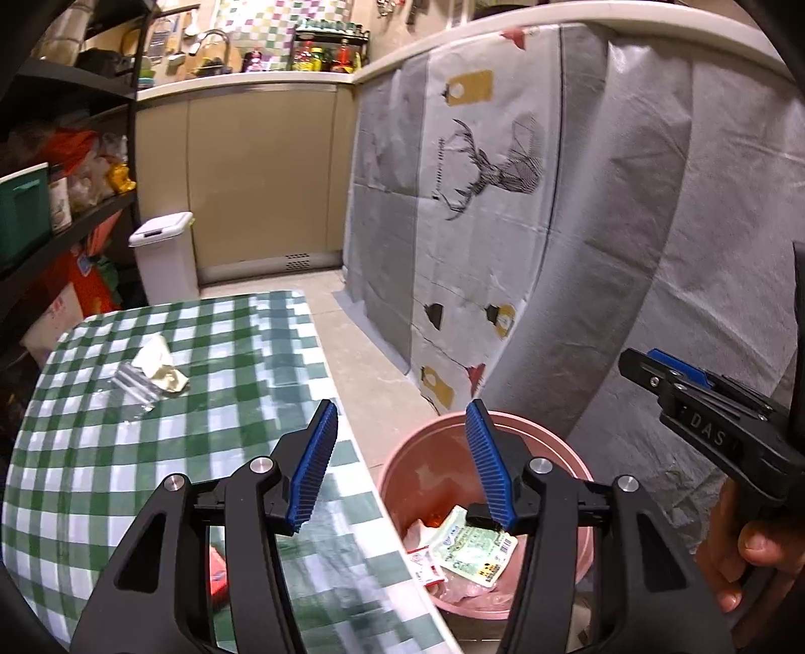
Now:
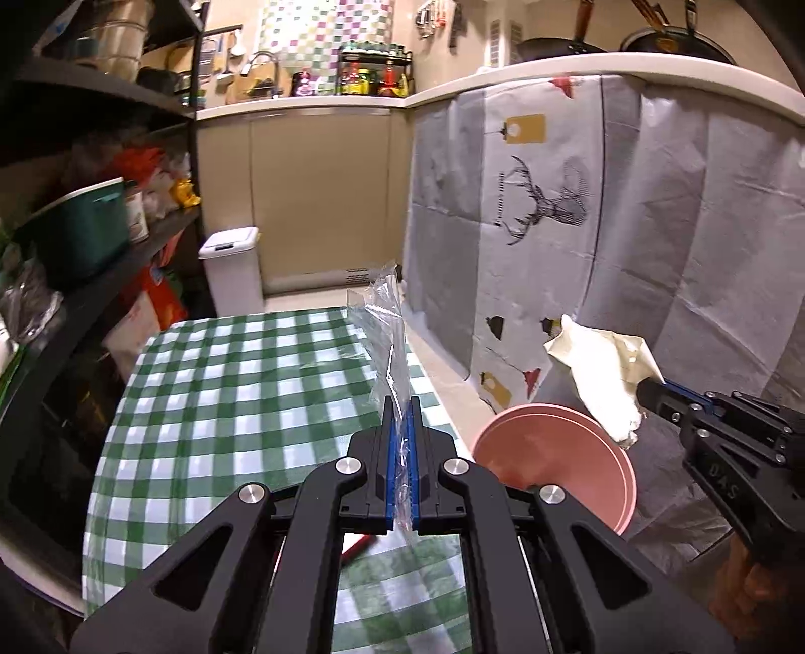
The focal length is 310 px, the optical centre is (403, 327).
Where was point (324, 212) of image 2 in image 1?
[262, 194]
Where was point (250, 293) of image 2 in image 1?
[181, 282]
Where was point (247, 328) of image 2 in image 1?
[150, 321]
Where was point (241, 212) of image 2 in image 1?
[178, 196]
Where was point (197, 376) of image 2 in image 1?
[94, 375]
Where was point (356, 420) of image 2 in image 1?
[236, 433]
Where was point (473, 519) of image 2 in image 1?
on the gripper
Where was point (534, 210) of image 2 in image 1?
[477, 178]
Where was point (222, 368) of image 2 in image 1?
[116, 366]
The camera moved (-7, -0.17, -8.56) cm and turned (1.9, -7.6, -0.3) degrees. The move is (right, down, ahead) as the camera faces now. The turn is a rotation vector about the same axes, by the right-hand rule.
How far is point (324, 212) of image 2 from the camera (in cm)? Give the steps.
In image 1: (262, 194)
Lens distortion: too large to triangulate
Depth by eye ≈ 114.1 cm
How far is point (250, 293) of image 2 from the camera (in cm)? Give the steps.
In image 1: (181, 282)
Lens distortion: too large to triangulate
Depth by eye ≈ 96.5 cm
